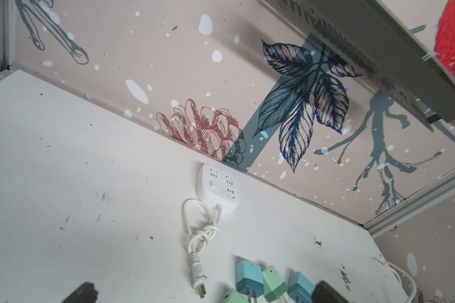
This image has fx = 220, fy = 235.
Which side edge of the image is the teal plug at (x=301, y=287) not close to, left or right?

left

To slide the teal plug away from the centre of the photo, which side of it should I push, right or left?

left

